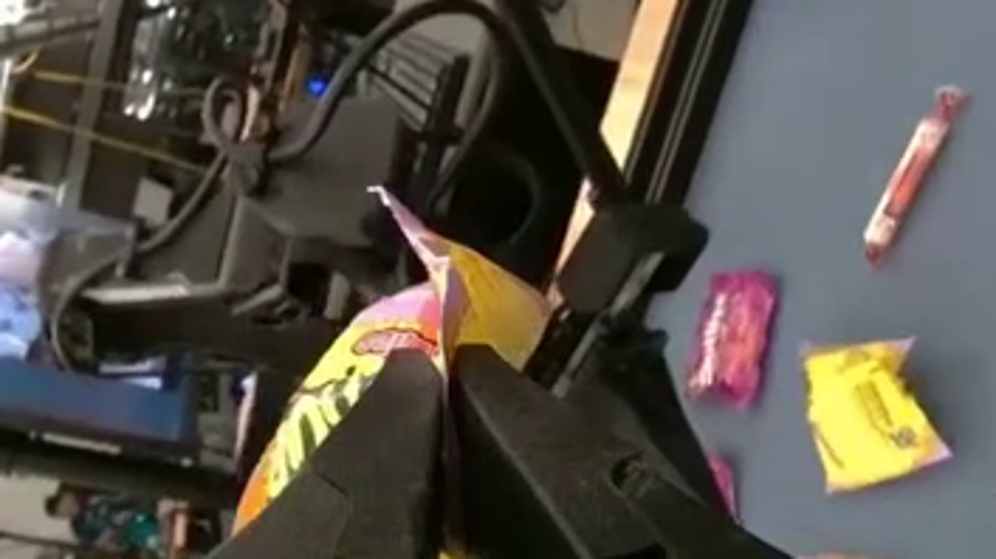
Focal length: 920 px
[request] Would the magenta packet at (746, 289) be cut away before the middle if you cropped the photo bit by bit from its right side?
[reply] yes
[request] If you spun the picture half a turn, which of the yellow candy packet at (876, 439) or the magenta packet at (746, 289) would sit higher in the frame?
[reply] the yellow candy packet
